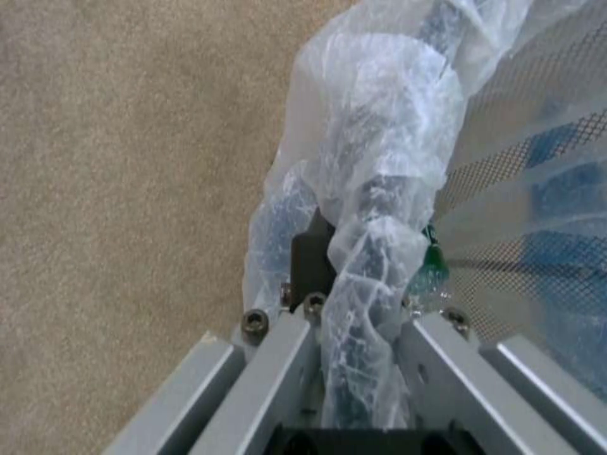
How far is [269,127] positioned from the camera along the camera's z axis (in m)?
0.41

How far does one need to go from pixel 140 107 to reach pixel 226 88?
0.10m

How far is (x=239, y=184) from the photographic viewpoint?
390 millimetres

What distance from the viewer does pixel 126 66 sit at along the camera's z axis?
37.5cm

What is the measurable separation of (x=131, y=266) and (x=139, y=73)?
0.586 ft

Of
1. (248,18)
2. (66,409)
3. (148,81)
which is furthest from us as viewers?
(248,18)

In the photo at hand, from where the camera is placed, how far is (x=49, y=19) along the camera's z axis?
367 mm

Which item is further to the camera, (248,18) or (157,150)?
(248,18)

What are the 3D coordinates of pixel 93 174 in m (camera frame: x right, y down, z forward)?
(-0.240, -0.048, 0.352)

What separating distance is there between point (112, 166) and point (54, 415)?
20.8 cm

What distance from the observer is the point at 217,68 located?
40.3 centimetres

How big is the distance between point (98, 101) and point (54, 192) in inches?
3.65

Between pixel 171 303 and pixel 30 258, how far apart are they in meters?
0.15

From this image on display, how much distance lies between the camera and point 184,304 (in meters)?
0.36

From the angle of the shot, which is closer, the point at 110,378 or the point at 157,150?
the point at 110,378

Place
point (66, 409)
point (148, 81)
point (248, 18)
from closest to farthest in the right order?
point (66, 409), point (148, 81), point (248, 18)

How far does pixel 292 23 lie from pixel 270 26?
1.29 inches

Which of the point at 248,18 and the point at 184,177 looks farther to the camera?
the point at 248,18

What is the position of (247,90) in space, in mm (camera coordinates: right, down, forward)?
(-73, -138, 408)

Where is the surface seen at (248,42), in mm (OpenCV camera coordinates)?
(-74, -191, 419)

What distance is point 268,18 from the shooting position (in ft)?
1.41

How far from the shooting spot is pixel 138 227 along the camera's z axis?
35.7cm

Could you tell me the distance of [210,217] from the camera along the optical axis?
377mm
